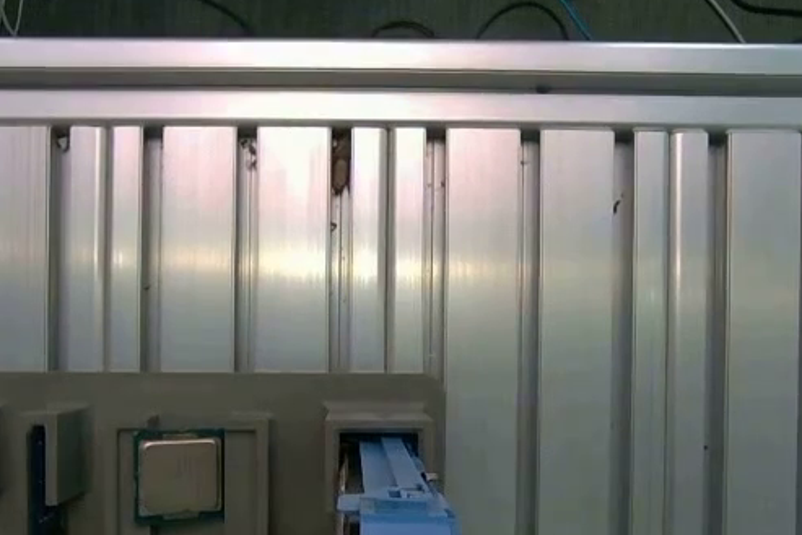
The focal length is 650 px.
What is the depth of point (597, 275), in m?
0.27
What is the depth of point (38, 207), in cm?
27.4
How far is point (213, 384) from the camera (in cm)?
26.5
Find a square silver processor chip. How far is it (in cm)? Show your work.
Position in the image: (179, 467)
Opposite edges: (137, 477), (220, 477)
Size in pixels = 220 - 137 = 83 px
True size ~ 3.2 cm
Depth = focal length * true size / size in pixels = 650 * 3.2 / 83 = 25.1 cm
